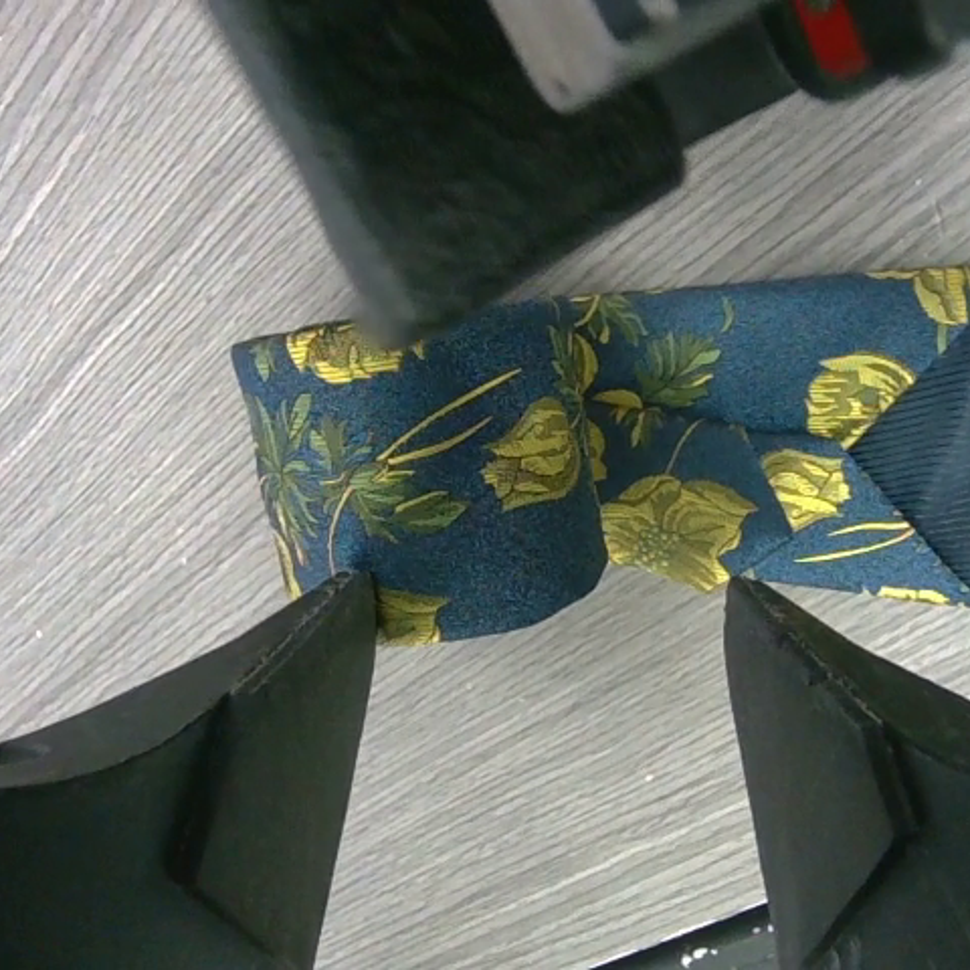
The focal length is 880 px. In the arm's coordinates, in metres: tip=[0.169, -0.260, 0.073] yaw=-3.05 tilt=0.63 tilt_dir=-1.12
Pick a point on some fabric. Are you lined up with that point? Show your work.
Fabric: at (886, 433)
Spot straight below the gripper: (550, 589)
Gap right in the image ≈ 0.057 m
Gap up in the image ≈ 0.021 m
Image right, in the arm's axes = (cos(yaw), sin(yaw)) = (cos(-3.05), sin(-3.05)) = (-0.996, -0.091)
Image up, in the arm's axes = (-sin(yaw), cos(yaw)) = (0.091, -0.996)
Move = gap right * image right + gap up * image up = 0.057 * (-0.996, -0.091) + 0.021 * (0.091, -0.996) = (-0.055, -0.026) m
Goal = tip + move = (0.169, -0.260) + (-0.055, -0.026) = (0.114, -0.286) m
Distance to move = sqrt((-0.055)^2 + (-0.026)^2) = 0.061 m
Lined up (within 0.02 m)? 0.061 >= 0.02, so no
